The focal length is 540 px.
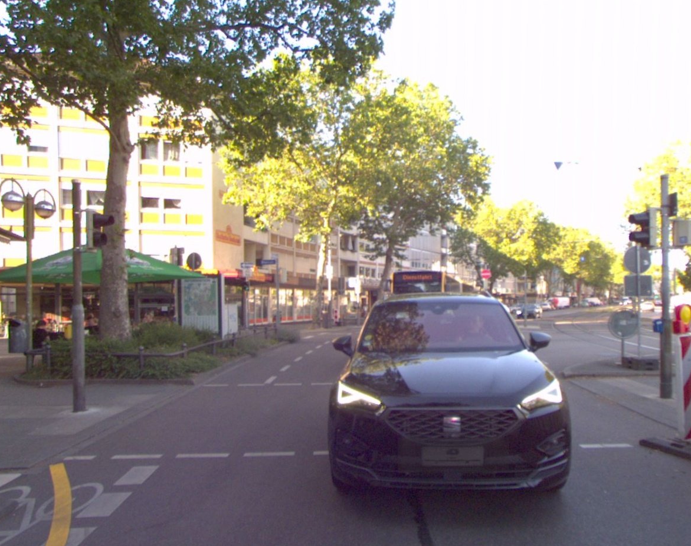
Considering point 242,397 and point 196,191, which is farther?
point 196,191

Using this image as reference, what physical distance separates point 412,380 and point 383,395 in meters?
0.43

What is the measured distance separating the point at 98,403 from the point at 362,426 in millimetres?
7129

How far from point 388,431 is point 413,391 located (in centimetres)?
58

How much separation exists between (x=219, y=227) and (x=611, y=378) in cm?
2742

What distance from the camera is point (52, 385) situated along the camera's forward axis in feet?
34.8

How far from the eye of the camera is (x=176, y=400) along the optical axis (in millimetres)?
9432

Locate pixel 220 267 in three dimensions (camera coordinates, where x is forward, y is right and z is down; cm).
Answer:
(3388, -767, -25)

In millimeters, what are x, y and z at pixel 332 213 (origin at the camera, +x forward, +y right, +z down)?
(30909, -693, -3280)

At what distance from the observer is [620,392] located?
903 centimetres

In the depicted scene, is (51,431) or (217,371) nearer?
(51,431)

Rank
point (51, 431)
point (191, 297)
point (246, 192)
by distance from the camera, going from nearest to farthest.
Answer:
point (51, 431)
point (191, 297)
point (246, 192)

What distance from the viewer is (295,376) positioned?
12.0 m

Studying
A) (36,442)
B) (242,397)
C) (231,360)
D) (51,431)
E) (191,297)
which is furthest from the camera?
(191,297)

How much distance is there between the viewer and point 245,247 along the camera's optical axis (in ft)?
123

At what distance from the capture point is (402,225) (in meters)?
46.6

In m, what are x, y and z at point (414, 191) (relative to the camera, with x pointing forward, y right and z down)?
(45.63, 5.89, -6.72)

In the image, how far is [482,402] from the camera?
142 inches

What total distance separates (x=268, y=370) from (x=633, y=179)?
5714 cm

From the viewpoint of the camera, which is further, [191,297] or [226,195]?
[226,195]

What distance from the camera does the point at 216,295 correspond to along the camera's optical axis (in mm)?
16887

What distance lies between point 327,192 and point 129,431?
87.1ft

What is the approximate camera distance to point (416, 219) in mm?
49024
